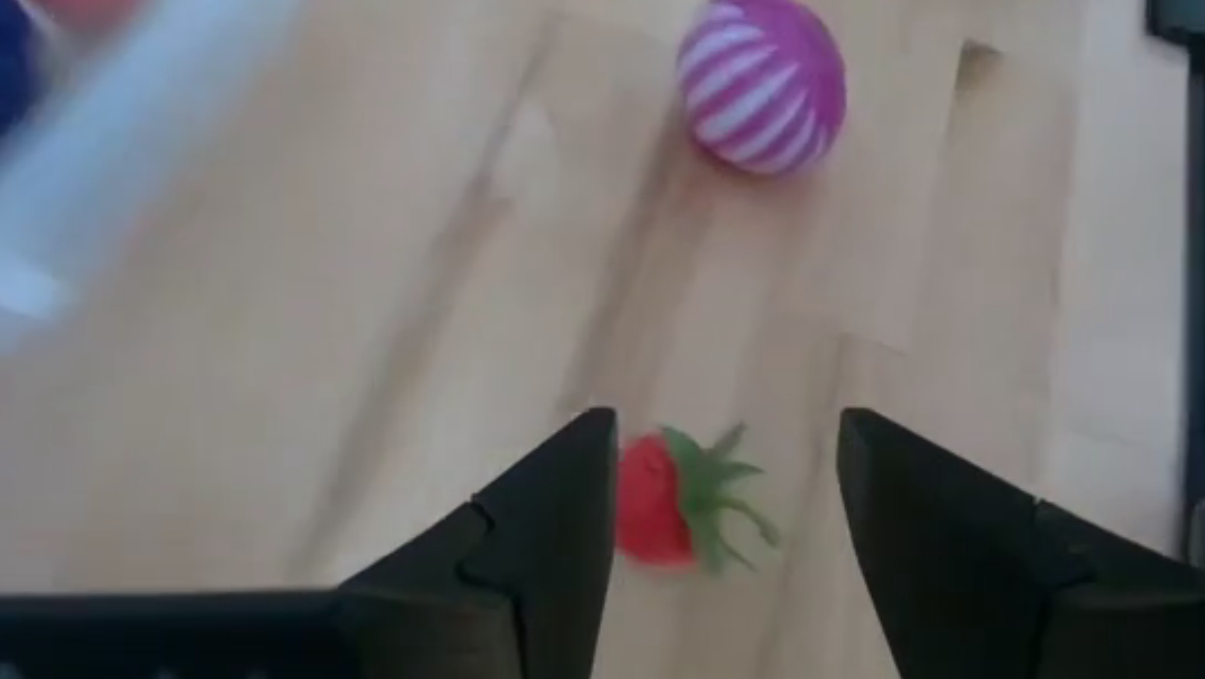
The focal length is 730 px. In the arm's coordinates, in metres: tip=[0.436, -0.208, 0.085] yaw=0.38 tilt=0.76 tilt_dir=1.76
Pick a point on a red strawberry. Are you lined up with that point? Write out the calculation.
Red strawberry: pixel (673, 505)
Going straight down, the gripper lands at: (661, 509)
Gap right in the picture ≈ 0.003 m
Gap up in the picture ≈ 0.001 m
Picture right, in the arm's axes = (cos(yaw), sin(yaw)) = (cos(0.38), sin(0.38)) = (0.929, 0.371)
Picture up, in the arm's axes = (-sin(yaw), cos(yaw)) = (-0.371, 0.929)
Move = gap right × picture right + gap up × picture up = 0.003 × (0.929, 0.371) + 0.001 × (-0.371, 0.929) = (0.002, 0.002) m
Goal = tip + move = (0.436, -0.208) + (0.002, 0.002) = (0.438, -0.206) m
Distance to move = √(0.002² + 0.002²) = 0.003 m
Lined up (within 0.02 m)? 0.003 < 0.02, so yes
